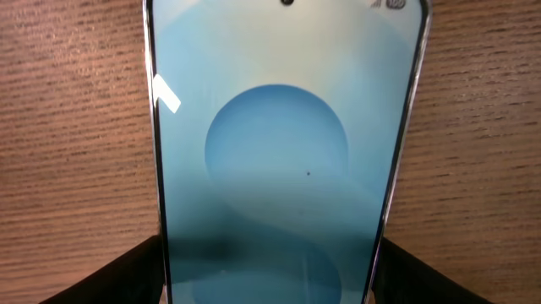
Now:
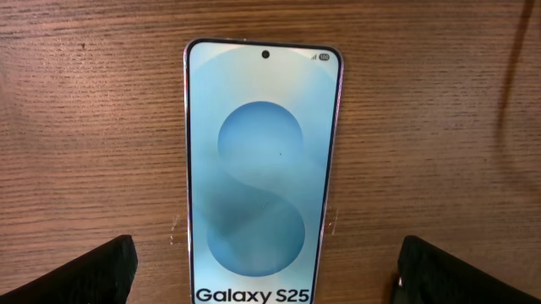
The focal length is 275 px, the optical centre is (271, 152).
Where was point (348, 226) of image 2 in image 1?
hidden
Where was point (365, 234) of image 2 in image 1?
hidden
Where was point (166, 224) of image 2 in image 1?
hidden
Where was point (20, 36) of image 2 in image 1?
out of view
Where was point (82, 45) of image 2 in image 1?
out of view
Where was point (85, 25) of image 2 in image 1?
out of view
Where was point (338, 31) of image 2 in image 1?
out of view
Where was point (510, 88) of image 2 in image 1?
out of view
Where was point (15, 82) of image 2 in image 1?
out of view
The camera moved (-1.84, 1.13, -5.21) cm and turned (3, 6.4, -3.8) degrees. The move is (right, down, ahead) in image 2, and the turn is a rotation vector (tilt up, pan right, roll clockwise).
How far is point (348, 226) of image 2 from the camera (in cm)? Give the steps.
Match in image 1: hidden, so can't triangulate
Depth by eye ≈ 15.6 cm
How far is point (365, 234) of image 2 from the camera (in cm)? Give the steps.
Match in image 1: hidden, so can't triangulate
Depth by eye ≈ 15.8 cm
